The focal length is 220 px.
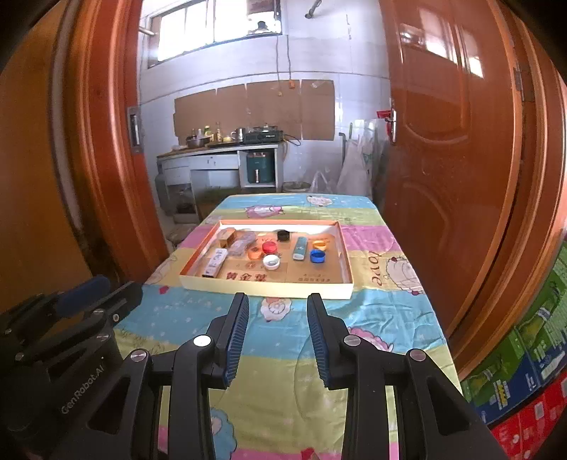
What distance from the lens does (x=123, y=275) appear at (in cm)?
34.3

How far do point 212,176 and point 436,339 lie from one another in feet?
7.531

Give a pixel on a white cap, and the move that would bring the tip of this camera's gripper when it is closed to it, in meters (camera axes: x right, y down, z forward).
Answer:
(271, 262), offset (-0.016, 0.002, 0.290)

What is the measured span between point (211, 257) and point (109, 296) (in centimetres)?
34.3

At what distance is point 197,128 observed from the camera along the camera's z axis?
6.925ft

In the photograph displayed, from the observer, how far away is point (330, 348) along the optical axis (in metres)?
0.077

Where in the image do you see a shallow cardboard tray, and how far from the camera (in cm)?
[266,287], 34.3 cm

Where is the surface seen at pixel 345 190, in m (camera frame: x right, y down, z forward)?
(0.506, -0.403, 1.601)

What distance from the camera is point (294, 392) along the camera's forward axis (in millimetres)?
212

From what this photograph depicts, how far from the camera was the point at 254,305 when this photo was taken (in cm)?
33.9

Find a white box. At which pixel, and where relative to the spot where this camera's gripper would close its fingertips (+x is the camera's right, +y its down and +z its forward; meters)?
(215, 262), offset (-0.126, 0.002, 0.285)

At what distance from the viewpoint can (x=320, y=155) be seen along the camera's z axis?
2.110 m

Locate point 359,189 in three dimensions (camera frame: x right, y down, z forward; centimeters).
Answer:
(58.9, -39.0, 151.4)

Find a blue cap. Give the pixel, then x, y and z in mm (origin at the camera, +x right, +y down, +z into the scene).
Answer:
[317,256], at (76, 28, 435)

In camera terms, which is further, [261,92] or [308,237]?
[261,92]

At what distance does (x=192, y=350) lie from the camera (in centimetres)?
7.0

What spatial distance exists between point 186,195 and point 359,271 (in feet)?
6.801

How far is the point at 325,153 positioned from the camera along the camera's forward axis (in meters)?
2.096

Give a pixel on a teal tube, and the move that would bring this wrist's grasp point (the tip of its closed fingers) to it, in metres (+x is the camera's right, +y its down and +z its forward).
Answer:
(299,248), offset (0.040, -0.025, 0.314)

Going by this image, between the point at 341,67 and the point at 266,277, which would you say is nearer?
the point at 266,277

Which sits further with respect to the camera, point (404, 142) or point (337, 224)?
point (404, 142)

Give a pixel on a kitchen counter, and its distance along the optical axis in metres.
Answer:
[220,149], 1.703 metres

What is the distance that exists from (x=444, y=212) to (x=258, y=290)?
65.7cm
